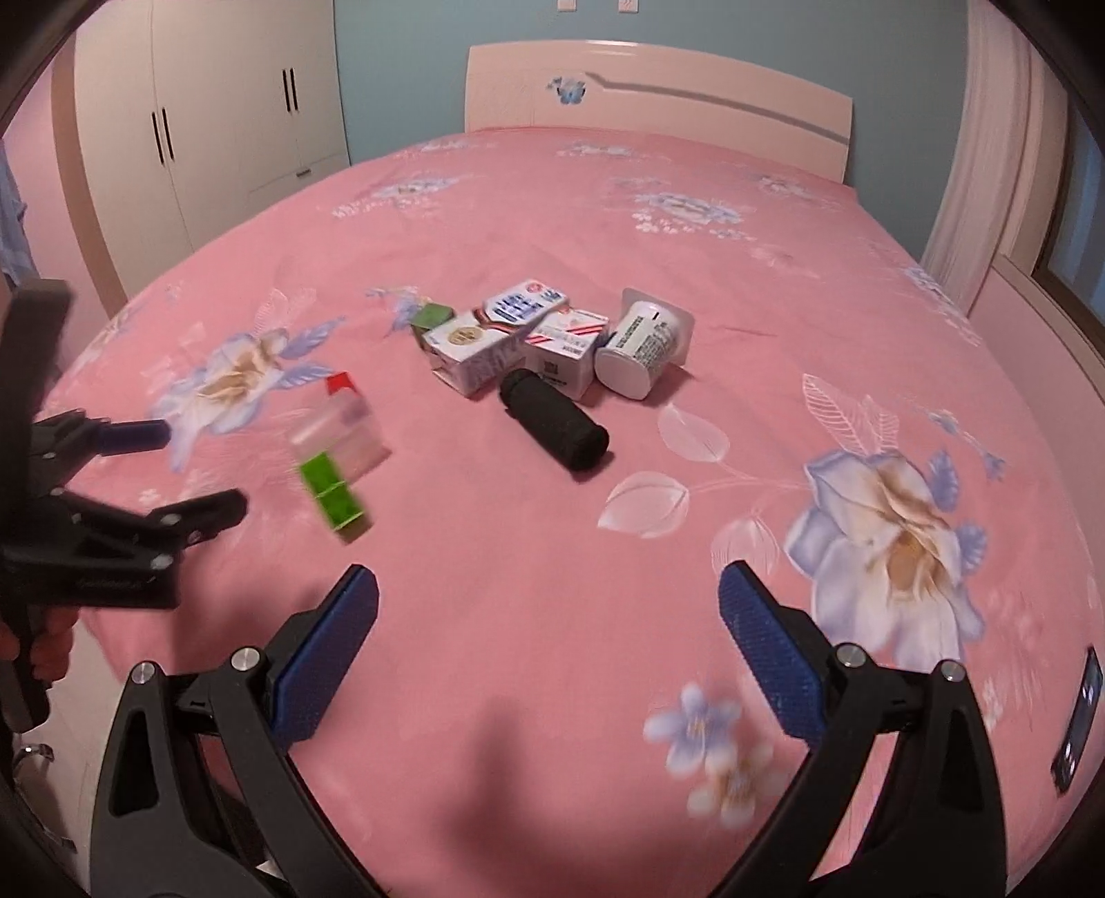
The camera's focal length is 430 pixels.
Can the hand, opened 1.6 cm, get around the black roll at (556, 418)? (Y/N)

N

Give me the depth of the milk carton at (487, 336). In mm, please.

The milk carton at (487, 336) has a depth from the camera of 311 mm.

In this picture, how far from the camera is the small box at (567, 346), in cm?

Seen from the camera, the small box at (567, 346) lies at a depth of 29.1 cm.

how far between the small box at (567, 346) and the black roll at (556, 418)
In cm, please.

The distance separating the small box at (567, 346) and the black roll at (556, 418) is roughly 5.9 cm.

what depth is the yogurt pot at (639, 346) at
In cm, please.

Along the camera's viewing axis, the yogurt pot at (639, 346) is 28.9 cm out.

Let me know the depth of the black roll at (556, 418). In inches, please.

The range from the camera to the black roll at (556, 418) is 10.5 in.

